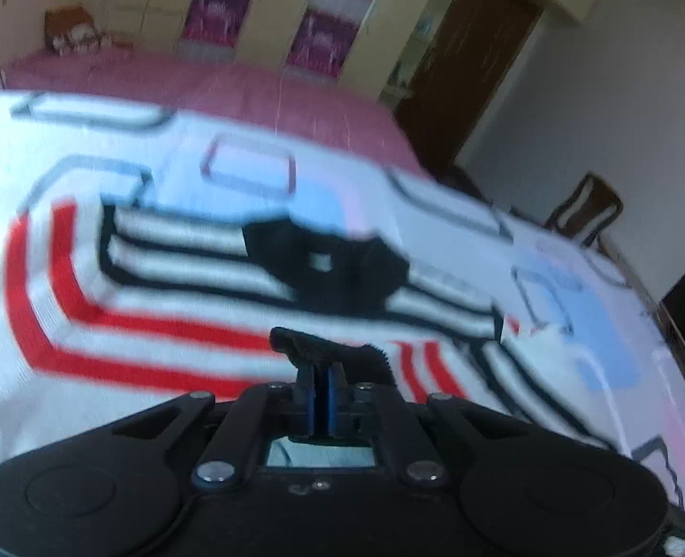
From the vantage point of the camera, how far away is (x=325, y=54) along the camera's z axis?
2.09 meters

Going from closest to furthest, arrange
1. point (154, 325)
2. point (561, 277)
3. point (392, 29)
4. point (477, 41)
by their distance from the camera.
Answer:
point (154, 325) → point (561, 277) → point (392, 29) → point (477, 41)

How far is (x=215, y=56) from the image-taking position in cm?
193.3

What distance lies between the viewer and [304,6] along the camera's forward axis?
180.9 cm

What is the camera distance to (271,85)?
1.44m

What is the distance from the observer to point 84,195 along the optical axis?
248 millimetres

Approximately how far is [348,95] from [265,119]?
0.88 m

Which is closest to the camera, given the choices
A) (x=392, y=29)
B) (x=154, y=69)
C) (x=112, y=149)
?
(x=112, y=149)

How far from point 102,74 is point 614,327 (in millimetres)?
1916

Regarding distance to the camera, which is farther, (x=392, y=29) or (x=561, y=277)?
(x=392, y=29)

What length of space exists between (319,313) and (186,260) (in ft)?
0.36

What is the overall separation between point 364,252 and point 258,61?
2.31 metres

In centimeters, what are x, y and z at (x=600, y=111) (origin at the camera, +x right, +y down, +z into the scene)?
(192.0, -122.3, 186.7)

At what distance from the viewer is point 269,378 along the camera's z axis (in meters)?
0.21

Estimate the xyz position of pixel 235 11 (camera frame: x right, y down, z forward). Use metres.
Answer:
(-0.662, -1.746, 1.738)

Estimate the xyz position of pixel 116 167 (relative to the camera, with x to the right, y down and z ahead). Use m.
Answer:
(-0.225, -0.113, 0.291)

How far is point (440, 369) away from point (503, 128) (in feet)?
10.93

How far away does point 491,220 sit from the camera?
1.937ft

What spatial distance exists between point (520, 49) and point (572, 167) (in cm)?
141.9

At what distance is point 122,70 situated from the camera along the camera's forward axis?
1.16 meters

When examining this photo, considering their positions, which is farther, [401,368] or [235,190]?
[235,190]

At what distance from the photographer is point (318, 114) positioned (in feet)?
4.40

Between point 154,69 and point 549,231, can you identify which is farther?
point 549,231
